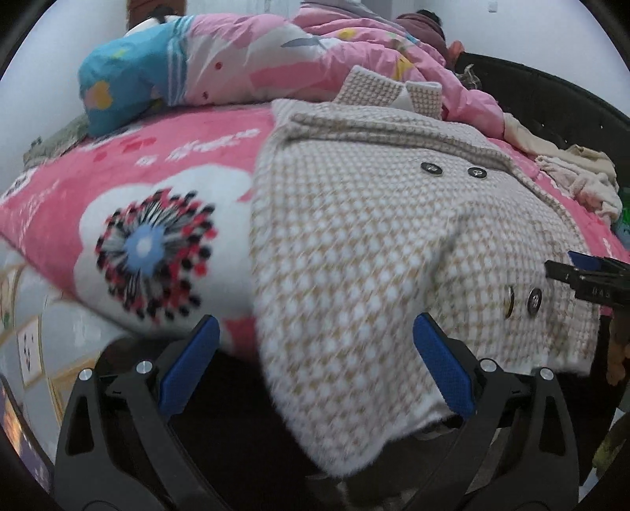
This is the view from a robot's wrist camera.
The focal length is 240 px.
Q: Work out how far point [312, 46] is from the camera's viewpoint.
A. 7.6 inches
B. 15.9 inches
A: B.
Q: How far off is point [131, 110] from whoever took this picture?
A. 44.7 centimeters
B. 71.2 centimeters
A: A.
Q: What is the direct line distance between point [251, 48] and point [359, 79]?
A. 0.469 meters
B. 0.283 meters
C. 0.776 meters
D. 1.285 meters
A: B.
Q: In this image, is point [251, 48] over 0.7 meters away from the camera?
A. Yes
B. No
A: B.
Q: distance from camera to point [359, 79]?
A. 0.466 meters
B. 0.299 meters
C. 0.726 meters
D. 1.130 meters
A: B.
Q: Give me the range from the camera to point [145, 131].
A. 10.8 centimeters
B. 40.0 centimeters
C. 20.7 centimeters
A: B.
